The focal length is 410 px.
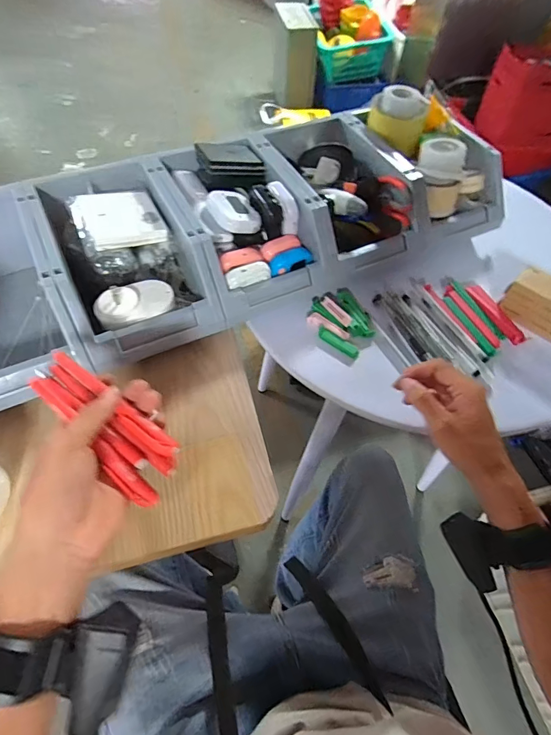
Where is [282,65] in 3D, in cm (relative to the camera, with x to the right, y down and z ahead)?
(3.3, -150.0, 203.1)

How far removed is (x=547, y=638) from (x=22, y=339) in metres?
0.634

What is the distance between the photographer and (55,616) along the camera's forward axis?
0.848 ft

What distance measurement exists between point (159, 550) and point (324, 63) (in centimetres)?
236.1

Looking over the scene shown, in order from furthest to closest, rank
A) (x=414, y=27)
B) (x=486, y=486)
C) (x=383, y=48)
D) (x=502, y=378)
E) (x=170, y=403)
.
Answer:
(x=383, y=48) → (x=414, y=27) → (x=502, y=378) → (x=170, y=403) → (x=486, y=486)

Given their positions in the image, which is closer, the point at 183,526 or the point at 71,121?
the point at 183,526

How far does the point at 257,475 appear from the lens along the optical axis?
1.414 feet

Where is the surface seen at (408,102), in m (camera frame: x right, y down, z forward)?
(0.192, -0.383, 0.590)

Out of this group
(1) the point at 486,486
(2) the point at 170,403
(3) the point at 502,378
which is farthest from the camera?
(3) the point at 502,378

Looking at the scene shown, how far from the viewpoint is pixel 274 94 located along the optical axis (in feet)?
7.045

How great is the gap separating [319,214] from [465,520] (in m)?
0.380

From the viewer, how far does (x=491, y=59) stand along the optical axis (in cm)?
182.8

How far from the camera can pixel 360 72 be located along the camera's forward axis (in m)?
2.052

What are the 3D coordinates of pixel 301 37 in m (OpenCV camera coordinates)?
(0.121, -1.538, 1.901)

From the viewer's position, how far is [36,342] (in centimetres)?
50.1

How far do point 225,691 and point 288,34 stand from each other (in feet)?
7.836

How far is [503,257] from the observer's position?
2.069 feet

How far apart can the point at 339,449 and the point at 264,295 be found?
843 mm

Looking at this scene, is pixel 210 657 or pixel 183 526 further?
pixel 210 657

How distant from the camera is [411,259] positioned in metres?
0.593

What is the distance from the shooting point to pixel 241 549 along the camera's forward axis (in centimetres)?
105.7

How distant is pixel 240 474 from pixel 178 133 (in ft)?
6.876
